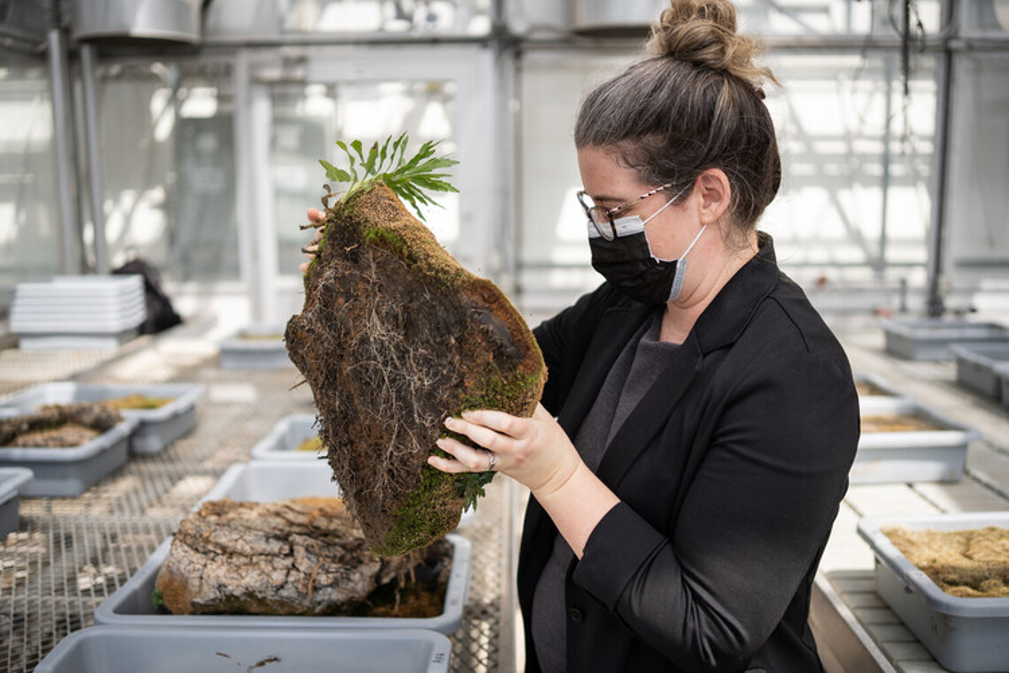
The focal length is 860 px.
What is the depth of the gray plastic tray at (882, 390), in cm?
379.0
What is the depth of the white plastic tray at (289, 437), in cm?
277.3
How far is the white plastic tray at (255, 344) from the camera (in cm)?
473.8
